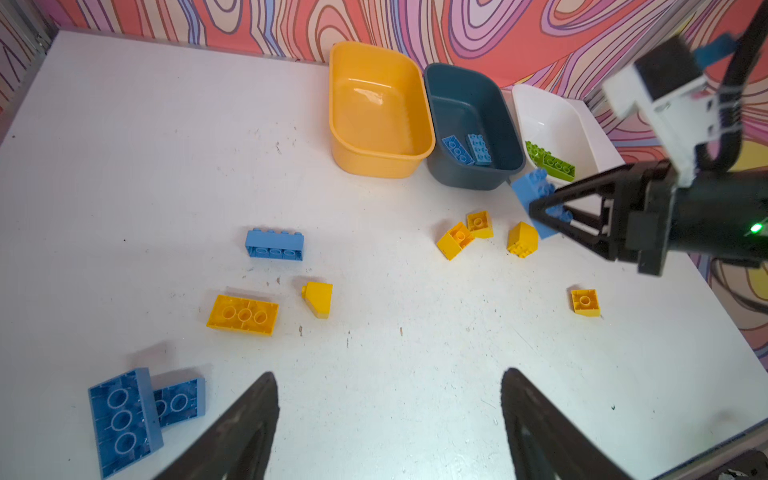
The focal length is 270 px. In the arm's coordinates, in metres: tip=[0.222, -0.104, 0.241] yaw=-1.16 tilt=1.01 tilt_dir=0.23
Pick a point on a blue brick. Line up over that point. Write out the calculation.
Blue brick: pixel (180, 401)
Where the gripper would land: (325, 399)
Gap right in the picture ≈ -0.132 m
Gap up in the picture ≈ 0.001 m
Picture right, in the arm's axes = (cos(yaw), sin(yaw)) = (cos(-1.16), sin(-1.16)) = (0.399, -0.917)
Picture up, in the arm's axes = (-sin(yaw), cos(yaw)) = (0.917, 0.399)
Move = gap right × picture right + gap up × picture up = -0.132 × (0.399, -0.917) + 0.001 × (0.917, 0.399) = (-0.052, 0.121) m
Goal = tip + move = (0.222, -0.104) + (-0.052, 0.121) = (0.170, 0.017) m
Length of the move = √((-0.052)² + 0.121²) = 0.132 m
Lined up before moving (within 0.02 m)? 0.132 ≥ 0.02, so no
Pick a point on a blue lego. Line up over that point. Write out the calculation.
Blue lego: pixel (126, 424)
Where the gripper would land: (325, 399)
Gap right in the picture ≈ -0.158 m
Gap up in the picture ≈ -0.014 m
Picture right, in the arm's axes = (cos(yaw), sin(yaw)) = (cos(-1.16), sin(-1.16)) = (0.399, -0.917)
Picture up, in the arm's axes = (-sin(yaw), cos(yaw)) = (0.917, 0.399)
Move = gap right × picture right + gap up × picture up = -0.158 × (0.399, -0.917) + (-0.014) × (0.917, 0.399) = (-0.076, 0.139) m
Goal = tip + move = (0.222, -0.104) + (-0.076, 0.139) = (0.146, 0.035) m
Length of the move = √((-0.076)² + 0.139²) = 0.158 m
Lined up before moving (within 0.02 m)? 0.158 ≥ 0.02, so no
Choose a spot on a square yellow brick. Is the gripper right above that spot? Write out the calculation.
Square yellow brick: pixel (524, 235)
Where the gripper would land: (325, 399)
Gap right in the picture ≈ 0.284 m
Gap up in the picture ≈ 0.207 m
Picture right, in the arm's axes = (cos(yaw), sin(yaw)) = (cos(-1.16), sin(-1.16)) = (0.399, -0.917)
Picture up, in the arm's axes = (-sin(yaw), cos(yaw)) = (0.917, 0.399)
Move = gap right × picture right + gap up × picture up = 0.284 × (0.399, -0.917) + 0.207 × (0.917, 0.399) = (0.303, -0.178) m
Goal = tip + move = (0.222, -0.104) + (0.303, -0.178) = (0.525, -0.282) m
Length of the move = √(0.303² + (-0.178)²) = 0.351 m
Lined up (within 0.02 m)? 0.351 ≥ 0.02, so no
